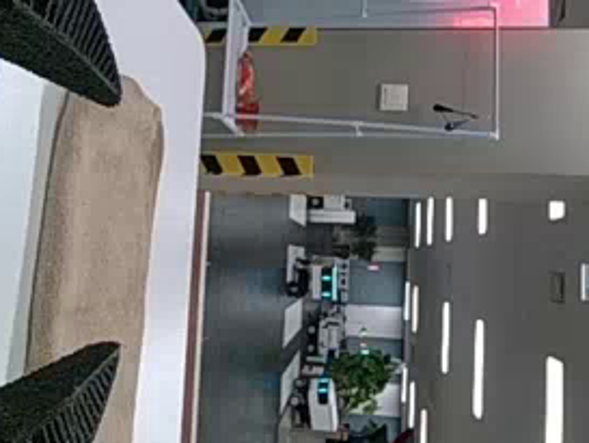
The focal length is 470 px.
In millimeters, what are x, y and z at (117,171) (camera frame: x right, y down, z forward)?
(-162, -45, 433)

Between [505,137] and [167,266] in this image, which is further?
[505,137]

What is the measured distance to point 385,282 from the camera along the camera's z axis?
34.791 ft

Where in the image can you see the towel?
(96, 225)

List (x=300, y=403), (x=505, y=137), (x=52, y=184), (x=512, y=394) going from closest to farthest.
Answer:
(x=52, y=184)
(x=505, y=137)
(x=512, y=394)
(x=300, y=403)

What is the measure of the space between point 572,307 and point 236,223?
9.137 ft

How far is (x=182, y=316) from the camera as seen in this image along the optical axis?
603 mm

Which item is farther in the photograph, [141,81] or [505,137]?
[505,137]

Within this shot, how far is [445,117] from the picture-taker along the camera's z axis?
2094 mm

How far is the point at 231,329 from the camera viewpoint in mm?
4009

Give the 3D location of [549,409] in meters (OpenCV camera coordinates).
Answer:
(2.133, 1.576, 3.826)

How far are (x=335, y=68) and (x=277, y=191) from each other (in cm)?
83.6

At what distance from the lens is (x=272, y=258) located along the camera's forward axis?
5.71 metres

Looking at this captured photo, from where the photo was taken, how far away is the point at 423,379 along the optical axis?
9.26 m

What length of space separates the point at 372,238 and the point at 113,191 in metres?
10.68

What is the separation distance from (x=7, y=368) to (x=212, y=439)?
11.860 feet

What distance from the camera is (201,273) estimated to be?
3.16 meters

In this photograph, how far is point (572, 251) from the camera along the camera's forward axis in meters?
3.60
